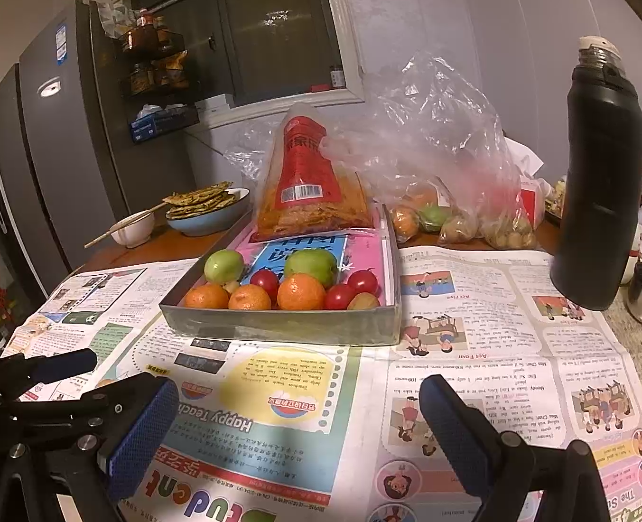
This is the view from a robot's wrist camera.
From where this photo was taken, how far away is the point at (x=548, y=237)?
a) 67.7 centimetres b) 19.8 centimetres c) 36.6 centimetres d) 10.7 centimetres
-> c)
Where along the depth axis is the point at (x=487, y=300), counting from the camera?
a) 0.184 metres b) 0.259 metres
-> b)
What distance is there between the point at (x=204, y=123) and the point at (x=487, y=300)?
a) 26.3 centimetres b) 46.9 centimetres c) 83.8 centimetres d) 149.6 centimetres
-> d)
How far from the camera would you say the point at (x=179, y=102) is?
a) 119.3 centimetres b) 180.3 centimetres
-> a)
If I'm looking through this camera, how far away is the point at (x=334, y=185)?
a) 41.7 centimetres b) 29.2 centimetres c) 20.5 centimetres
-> a)
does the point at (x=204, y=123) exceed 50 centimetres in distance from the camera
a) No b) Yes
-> b)
